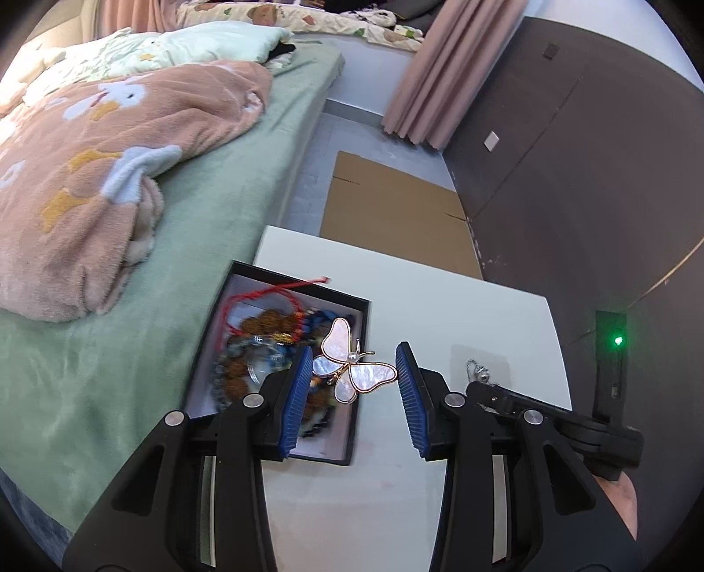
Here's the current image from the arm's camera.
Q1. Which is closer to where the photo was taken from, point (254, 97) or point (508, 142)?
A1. point (254, 97)

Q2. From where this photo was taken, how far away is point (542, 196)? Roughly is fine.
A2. 78 cm

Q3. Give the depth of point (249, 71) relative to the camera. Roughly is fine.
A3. 39 cm

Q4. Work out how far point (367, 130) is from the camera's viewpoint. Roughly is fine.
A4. 147 cm

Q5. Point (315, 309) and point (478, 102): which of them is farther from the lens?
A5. point (478, 102)

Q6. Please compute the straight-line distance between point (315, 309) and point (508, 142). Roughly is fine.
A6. 126 cm

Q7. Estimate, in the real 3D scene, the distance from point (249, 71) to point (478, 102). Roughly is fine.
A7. 143 cm

